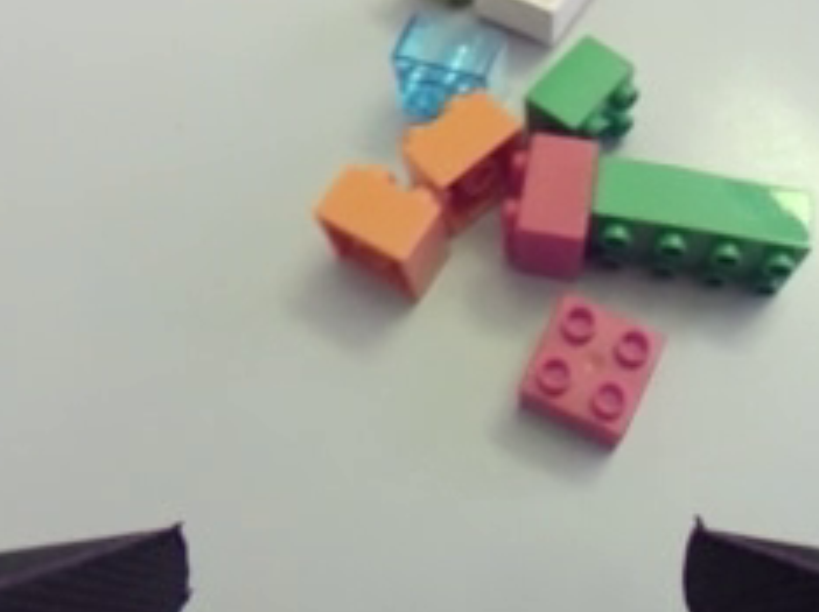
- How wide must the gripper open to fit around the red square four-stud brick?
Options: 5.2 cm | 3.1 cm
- 3.1 cm
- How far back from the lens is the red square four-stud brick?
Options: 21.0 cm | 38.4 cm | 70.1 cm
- 21.0 cm
